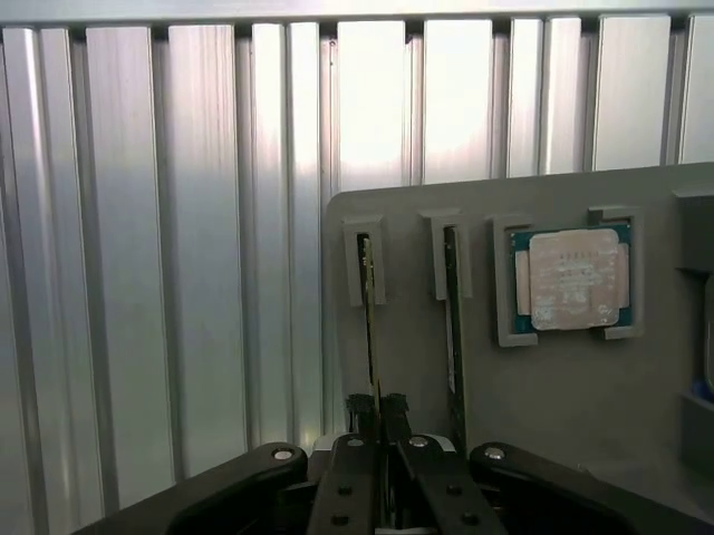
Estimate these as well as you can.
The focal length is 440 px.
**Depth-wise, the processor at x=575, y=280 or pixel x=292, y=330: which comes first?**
processor at x=575, y=280

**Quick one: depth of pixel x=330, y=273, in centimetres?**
21.1

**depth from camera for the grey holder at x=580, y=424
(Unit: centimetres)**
20.9

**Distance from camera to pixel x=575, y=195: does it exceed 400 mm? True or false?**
false

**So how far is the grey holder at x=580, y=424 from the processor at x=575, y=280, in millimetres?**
74

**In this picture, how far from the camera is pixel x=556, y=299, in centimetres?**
19.1

